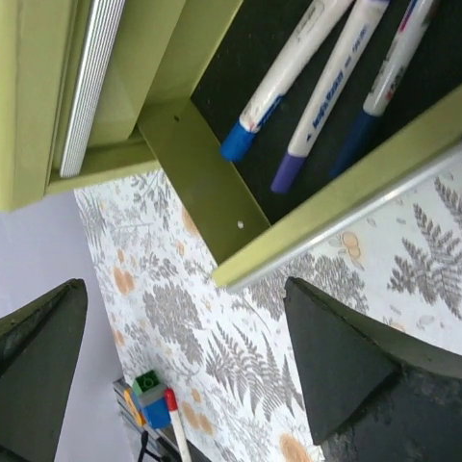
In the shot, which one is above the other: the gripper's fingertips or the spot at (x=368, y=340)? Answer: The gripper's fingertips appear above the spot at (x=368, y=340) in the shot.
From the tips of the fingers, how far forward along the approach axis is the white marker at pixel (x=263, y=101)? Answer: About 129 mm, forward only.
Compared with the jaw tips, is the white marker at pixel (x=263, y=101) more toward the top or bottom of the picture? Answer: The white marker at pixel (x=263, y=101) is closer to the top edge than the jaw tips.
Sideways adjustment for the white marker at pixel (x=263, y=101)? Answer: Best guess: 44 mm to the right.
